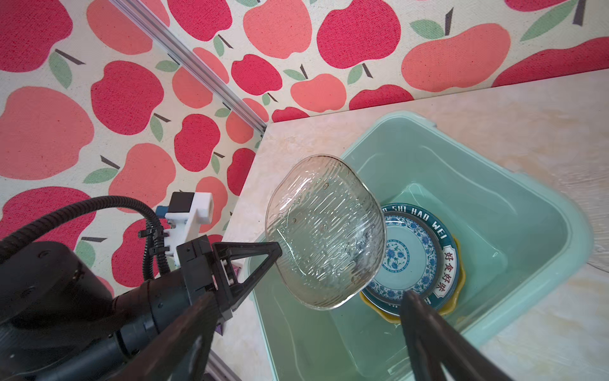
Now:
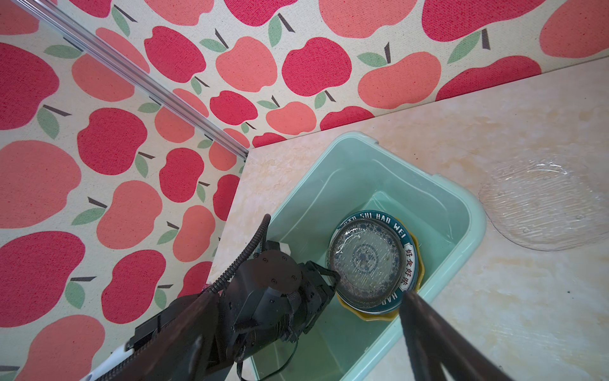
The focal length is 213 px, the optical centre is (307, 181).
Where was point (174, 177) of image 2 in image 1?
[189, 145]
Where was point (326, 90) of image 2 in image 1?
[365, 62]
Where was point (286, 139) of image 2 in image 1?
[309, 116]
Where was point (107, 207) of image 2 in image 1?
[119, 168]
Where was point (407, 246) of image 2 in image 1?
[448, 248]
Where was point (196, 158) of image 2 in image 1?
[212, 127]
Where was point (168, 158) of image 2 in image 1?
[184, 124]
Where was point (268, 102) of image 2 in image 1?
[296, 71]
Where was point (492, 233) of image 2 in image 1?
hidden
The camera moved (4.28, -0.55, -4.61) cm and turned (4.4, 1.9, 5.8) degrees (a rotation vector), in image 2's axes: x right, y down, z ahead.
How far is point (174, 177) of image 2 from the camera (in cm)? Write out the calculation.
In image 1: (189, 145)
Lens distortion: small
Without the rotation = (189, 145) rotated by (-4.4, -1.9, -5.8) degrees = (178, 174)
Shift in x = 178 - 174 = 4 px, too small to triangulate
Estimated depth ~ 73.6 cm
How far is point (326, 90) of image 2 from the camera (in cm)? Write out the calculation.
In image 1: (365, 62)
Lens distortion: small, but non-square pixels can throw off triangulation
Estimated depth ~ 58.7 cm
